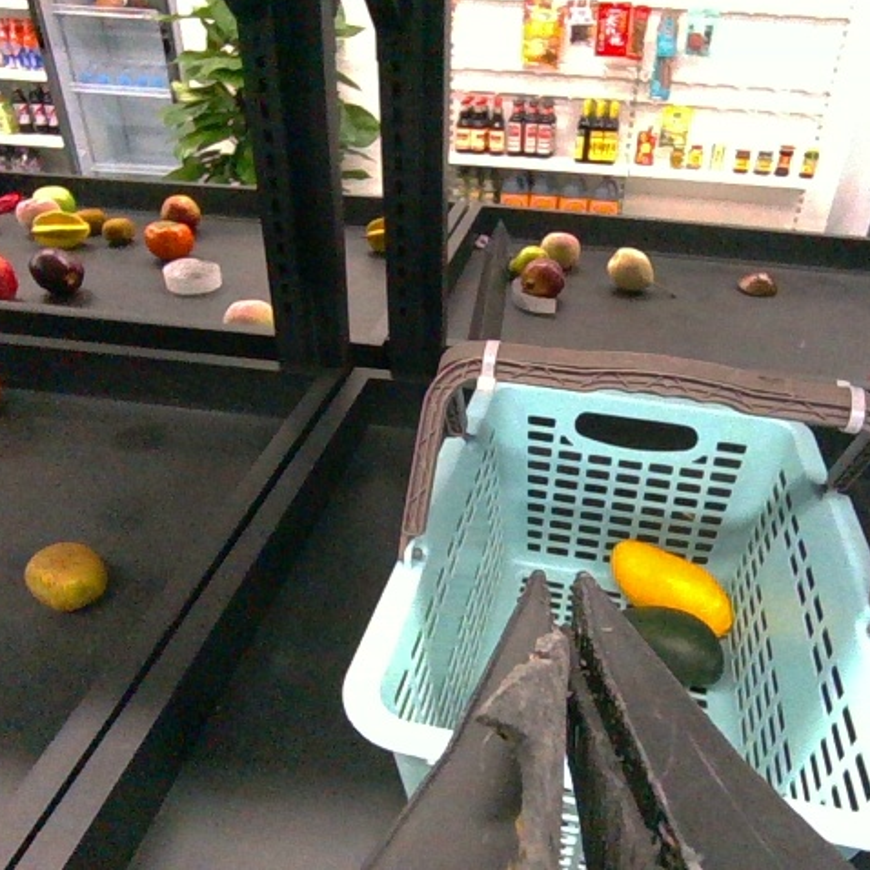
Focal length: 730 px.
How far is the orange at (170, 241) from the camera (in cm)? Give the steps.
True size ≈ 9.1 cm
Edges: (144, 241), (193, 241)
Apparent size = 193 − 144 = 49 px
Distance from the camera = focal length × true size / apparent size = 730 × 9.1 / 49 = 135.6 cm
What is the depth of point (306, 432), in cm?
83.3
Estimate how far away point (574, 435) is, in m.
0.645
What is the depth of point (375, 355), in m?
0.976
